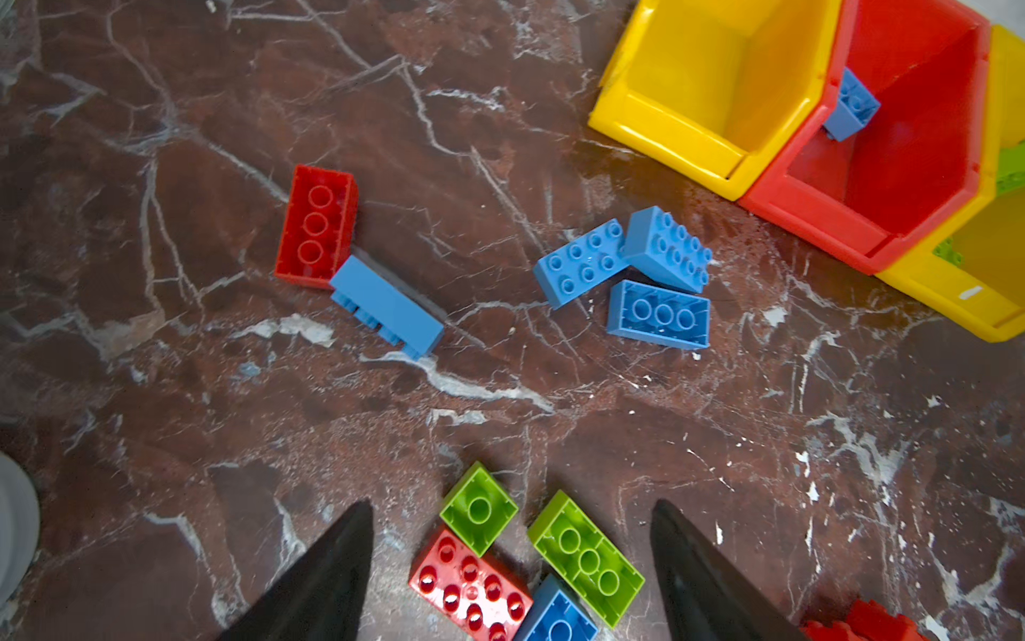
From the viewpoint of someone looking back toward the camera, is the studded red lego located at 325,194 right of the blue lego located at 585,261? yes
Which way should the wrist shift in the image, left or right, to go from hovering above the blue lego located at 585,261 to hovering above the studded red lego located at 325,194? left
